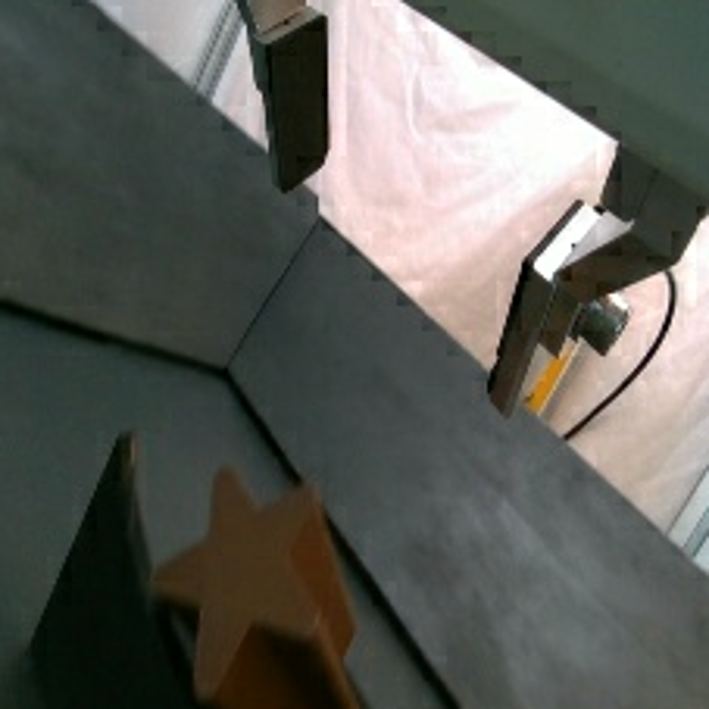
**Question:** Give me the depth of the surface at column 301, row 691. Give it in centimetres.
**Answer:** approximately 17 cm

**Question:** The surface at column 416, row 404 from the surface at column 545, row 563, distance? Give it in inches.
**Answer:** approximately 6 in

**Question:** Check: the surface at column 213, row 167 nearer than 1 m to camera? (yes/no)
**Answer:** yes

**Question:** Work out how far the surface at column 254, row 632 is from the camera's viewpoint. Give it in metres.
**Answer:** approximately 0.14 m

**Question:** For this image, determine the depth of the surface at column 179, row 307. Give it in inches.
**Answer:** approximately 17 in

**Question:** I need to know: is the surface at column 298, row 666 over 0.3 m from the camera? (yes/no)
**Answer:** no

